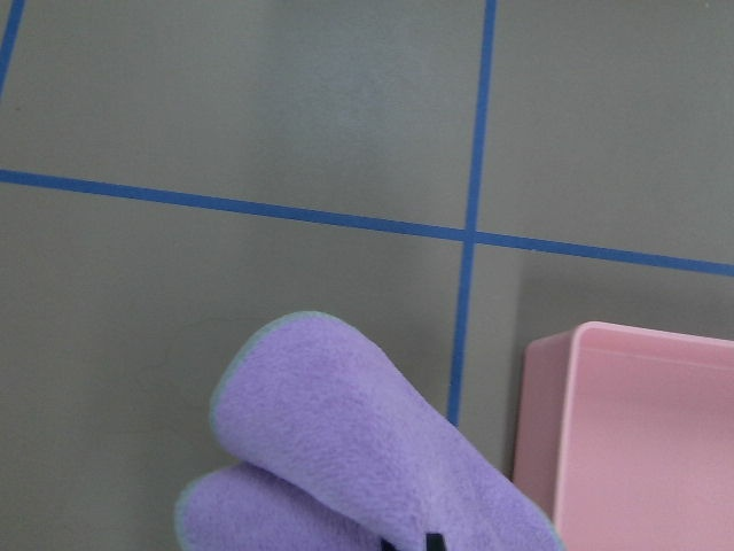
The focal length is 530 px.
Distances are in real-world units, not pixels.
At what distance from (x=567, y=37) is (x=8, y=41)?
1.585ft

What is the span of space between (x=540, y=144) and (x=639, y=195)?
99mm

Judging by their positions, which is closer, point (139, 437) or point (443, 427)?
point (443, 427)

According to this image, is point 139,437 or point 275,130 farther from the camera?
point 275,130

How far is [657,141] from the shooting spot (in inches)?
18.77

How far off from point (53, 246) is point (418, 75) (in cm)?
33.3

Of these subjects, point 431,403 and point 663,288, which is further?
point 663,288

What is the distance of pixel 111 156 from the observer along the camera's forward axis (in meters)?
0.431

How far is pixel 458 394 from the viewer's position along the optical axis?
42.9 centimetres

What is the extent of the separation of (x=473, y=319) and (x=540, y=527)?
23.5cm

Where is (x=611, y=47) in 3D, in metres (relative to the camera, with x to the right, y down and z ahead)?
(0.224, -0.208, 0.487)

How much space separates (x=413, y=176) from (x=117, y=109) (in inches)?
9.89

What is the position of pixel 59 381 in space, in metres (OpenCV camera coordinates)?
(-0.236, 0.082, 0.404)

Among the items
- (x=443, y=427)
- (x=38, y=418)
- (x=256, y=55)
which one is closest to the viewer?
(x=443, y=427)

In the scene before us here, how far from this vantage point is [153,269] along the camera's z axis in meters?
0.421

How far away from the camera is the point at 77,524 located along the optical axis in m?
0.391

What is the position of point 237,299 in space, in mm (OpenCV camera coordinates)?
(-104, 20, 424)

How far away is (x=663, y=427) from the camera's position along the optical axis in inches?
17.28

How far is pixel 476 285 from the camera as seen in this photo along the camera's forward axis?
1.454 ft

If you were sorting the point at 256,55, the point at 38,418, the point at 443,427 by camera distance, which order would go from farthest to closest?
the point at 256,55, the point at 38,418, the point at 443,427

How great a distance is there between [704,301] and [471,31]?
0.313 meters

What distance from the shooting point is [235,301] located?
16.67 inches

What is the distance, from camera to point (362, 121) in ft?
1.491
